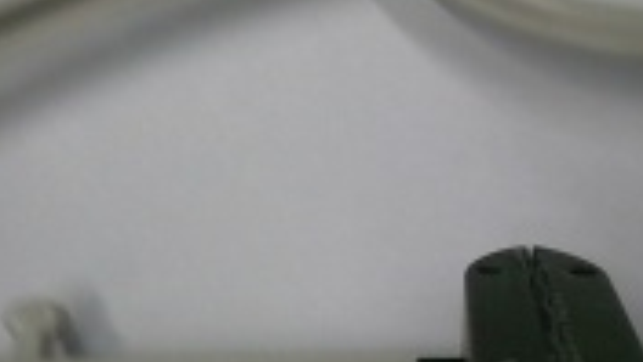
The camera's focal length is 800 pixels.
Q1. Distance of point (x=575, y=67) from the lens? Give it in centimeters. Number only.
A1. 18

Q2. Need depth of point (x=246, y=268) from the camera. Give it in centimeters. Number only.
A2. 18

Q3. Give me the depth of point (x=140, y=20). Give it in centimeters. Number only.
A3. 21

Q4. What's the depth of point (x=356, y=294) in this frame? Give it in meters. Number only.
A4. 0.17

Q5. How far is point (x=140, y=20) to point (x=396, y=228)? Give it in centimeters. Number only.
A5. 9

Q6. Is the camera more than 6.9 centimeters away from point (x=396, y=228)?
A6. yes

